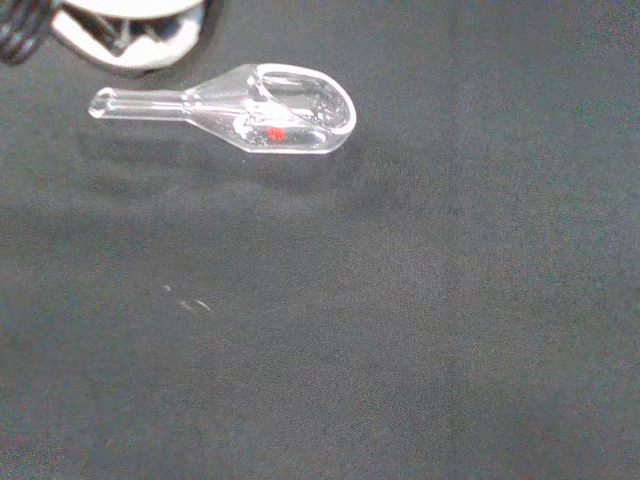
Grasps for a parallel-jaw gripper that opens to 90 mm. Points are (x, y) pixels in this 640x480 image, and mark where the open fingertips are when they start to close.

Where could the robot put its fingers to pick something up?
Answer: [[251, 61], [277, 188]]

